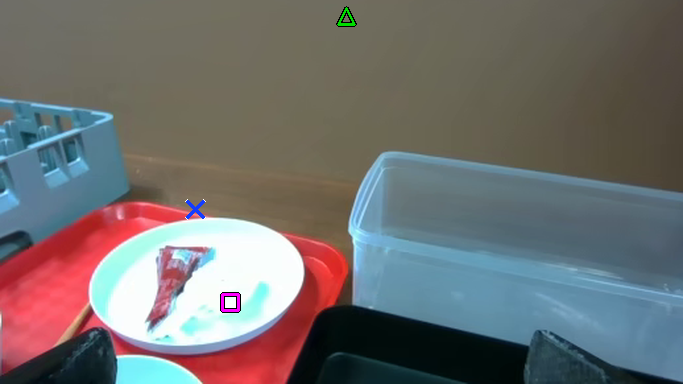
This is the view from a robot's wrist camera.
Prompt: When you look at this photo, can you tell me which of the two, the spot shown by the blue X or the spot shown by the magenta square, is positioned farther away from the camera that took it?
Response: The spot shown by the blue X.

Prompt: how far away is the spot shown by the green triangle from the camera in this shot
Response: 54 cm.

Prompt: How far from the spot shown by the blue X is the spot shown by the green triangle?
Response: 31 cm.

